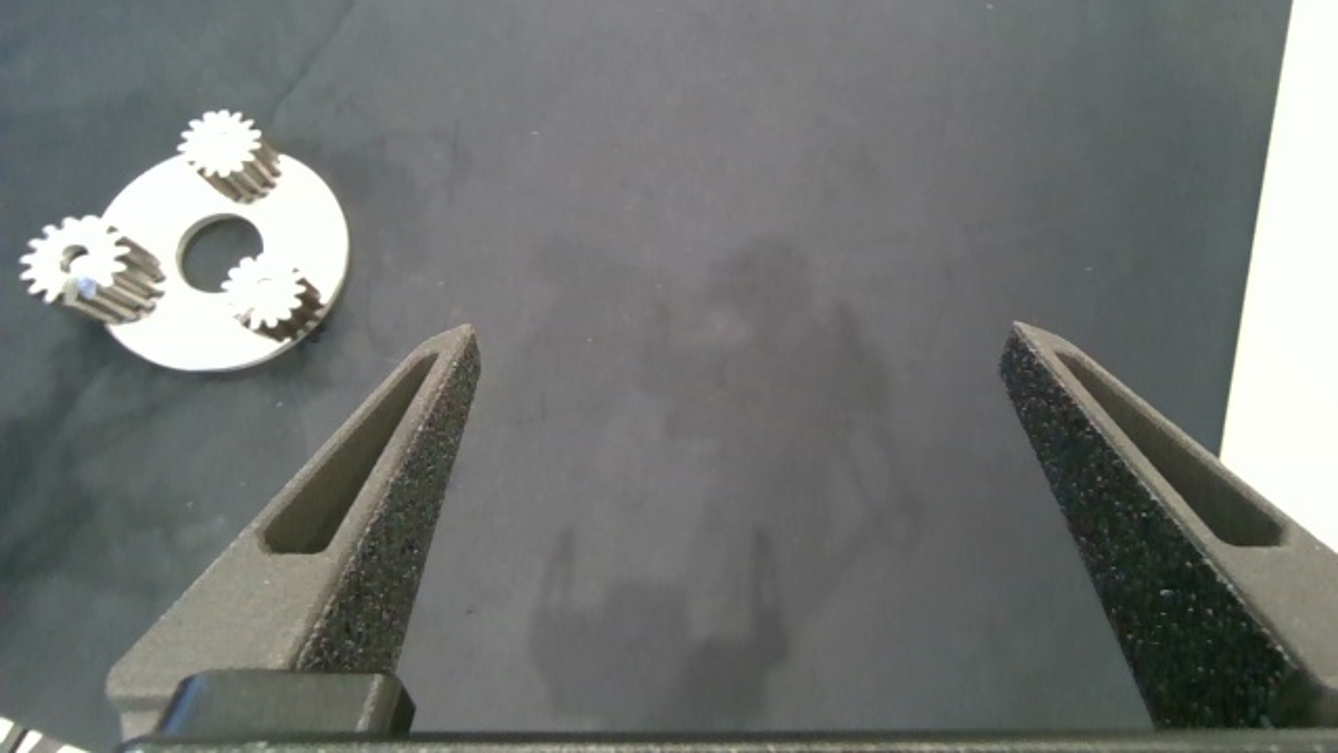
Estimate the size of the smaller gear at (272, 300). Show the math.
Real size ≈ 4.6 cm
Endpoints: (238, 266), (303, 331)
Apparent size = √((303 - 238)² + (331 - 266)²) = 92 px
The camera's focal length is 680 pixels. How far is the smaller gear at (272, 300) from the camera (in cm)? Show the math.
Distance from the camera = focal length · real size / apparent size = 680 · 4.6 / 92 = 34.0 cm
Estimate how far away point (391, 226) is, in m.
0.405
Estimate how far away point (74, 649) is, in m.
0.337
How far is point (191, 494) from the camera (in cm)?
35.9
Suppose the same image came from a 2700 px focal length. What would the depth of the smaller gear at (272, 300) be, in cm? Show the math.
Distance from the camera = focal length · real size / apparent size = 2700 · 4.6 / 92 = 135.0 cm
